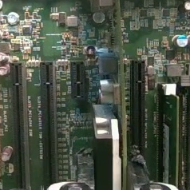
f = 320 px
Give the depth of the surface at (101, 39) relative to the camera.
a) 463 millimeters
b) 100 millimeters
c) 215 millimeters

c) 215 millimeters

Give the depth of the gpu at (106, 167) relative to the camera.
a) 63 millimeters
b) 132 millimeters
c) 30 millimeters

b) 132 millimeters

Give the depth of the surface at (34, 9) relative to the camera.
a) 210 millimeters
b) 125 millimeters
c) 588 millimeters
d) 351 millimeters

a) 210 millimeters

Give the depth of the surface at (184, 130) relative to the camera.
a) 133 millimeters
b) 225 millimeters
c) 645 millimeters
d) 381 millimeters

b) 225 millimeters

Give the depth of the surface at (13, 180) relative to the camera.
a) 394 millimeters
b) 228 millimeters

b) 228 millimeters

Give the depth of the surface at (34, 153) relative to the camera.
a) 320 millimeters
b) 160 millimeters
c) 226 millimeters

c) 226 millimeters

